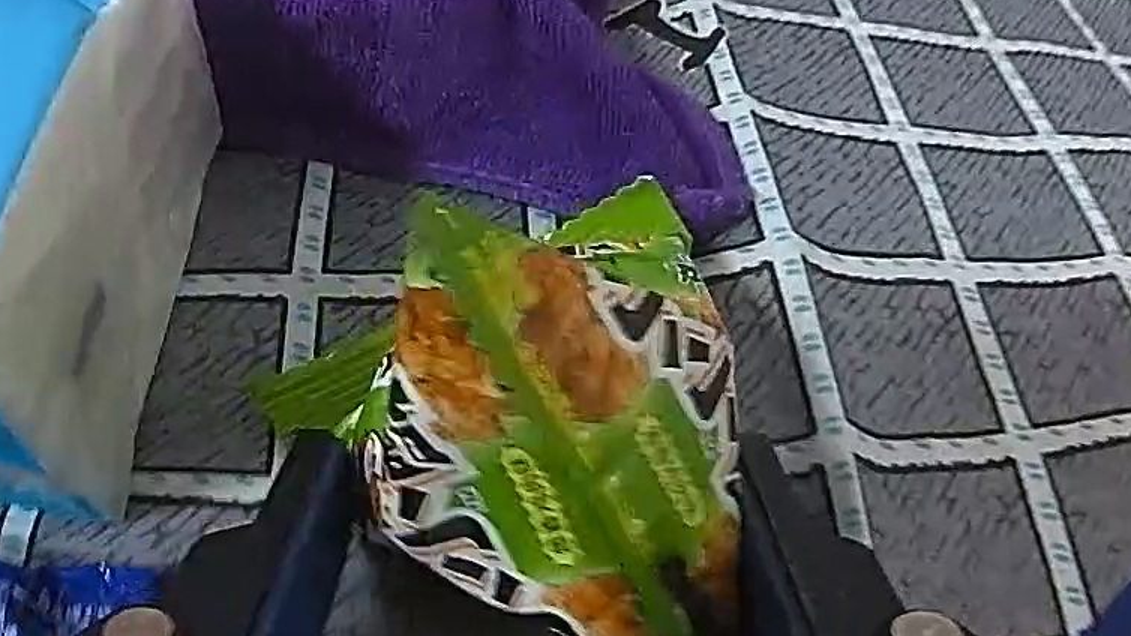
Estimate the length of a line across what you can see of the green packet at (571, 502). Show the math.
Physical span ≈ 4.0 cm
Edge pixels: (488, 600), (722, 326)
Span in pixels = sqrt((722 - 488)^2 + (600 - 326)^2) = 360 px
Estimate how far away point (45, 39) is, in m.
0.11
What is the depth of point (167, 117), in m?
0.14
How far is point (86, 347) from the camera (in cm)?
11.3
